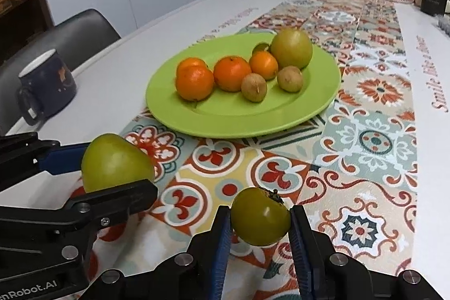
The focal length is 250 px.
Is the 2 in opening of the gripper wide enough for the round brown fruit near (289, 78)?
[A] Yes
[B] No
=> A
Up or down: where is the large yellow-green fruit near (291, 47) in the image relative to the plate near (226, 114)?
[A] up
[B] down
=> A
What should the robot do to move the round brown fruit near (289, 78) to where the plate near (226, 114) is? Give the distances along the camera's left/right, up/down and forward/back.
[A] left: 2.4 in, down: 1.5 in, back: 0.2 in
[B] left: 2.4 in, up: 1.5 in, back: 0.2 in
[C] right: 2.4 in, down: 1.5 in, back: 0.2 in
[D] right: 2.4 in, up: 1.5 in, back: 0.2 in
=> A
